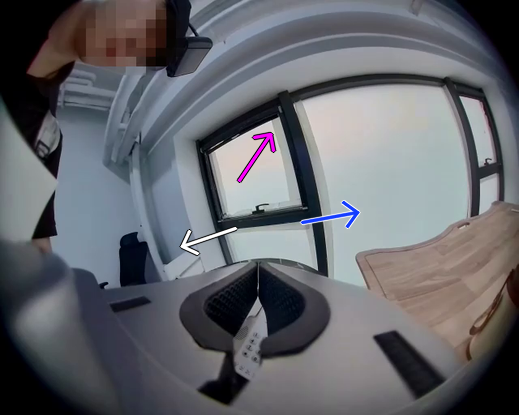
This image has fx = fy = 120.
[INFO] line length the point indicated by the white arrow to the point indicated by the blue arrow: 157.1 centimeters
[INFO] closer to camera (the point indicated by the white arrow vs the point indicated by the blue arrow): The point indicated by the blue arrow
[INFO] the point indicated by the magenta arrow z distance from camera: 89.5 centimeters
